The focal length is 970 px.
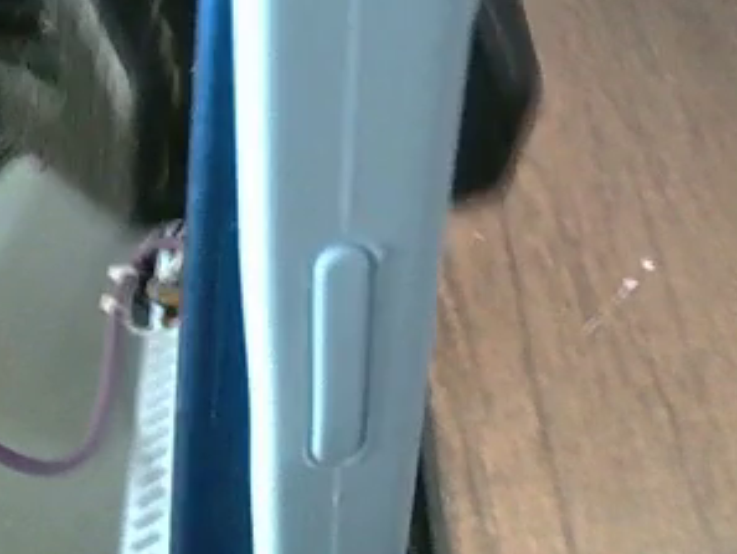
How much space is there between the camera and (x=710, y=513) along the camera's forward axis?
0.258 meters

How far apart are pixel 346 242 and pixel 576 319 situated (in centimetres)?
27.8

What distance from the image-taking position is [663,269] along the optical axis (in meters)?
0.309

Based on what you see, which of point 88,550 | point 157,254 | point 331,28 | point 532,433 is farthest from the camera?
point 157,254

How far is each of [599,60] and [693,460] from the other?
0.583 ft

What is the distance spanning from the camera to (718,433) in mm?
268

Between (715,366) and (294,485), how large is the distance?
238 millimetres

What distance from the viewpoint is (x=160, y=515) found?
42.2cm

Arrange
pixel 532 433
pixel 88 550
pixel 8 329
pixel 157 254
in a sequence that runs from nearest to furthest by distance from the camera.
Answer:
pixel 532 433, pixel 88 550, pixel 157 254, pixel 8 329

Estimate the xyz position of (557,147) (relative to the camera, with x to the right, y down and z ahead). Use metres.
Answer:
(0.073, -0.050, 0.374)

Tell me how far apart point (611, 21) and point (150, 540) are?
291 millimetres

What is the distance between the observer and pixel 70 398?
0.538m

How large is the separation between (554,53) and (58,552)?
326mm

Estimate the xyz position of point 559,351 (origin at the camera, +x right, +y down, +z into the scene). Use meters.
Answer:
(0.063, 0.025, 0.321)

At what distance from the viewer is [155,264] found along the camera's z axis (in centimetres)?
55.2

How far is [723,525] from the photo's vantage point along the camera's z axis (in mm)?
253

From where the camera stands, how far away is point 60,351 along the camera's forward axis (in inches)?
22.89

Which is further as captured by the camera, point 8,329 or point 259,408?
point 8,329

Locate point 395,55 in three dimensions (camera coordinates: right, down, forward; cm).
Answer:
(0.1, -1.1, 4.8)

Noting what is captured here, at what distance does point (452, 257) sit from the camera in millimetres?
382

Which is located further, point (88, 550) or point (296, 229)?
point (88, 550)
